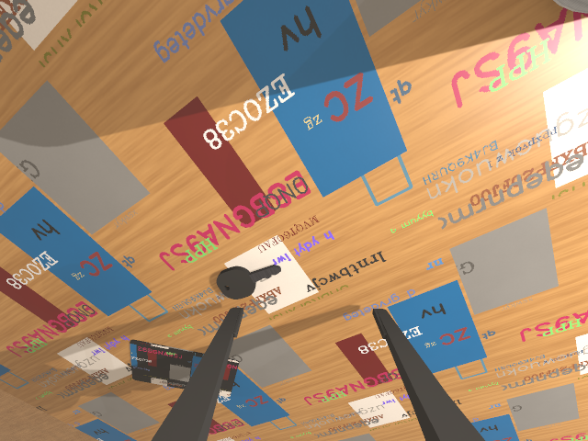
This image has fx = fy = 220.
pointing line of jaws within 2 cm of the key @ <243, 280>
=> no
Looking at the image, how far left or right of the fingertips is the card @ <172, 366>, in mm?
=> 110 mm left
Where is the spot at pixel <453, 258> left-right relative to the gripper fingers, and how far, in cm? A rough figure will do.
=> 9 cm right
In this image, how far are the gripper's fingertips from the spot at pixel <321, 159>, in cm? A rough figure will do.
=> 9 cm
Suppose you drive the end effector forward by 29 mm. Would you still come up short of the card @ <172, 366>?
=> no
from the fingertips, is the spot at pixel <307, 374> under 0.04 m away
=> no
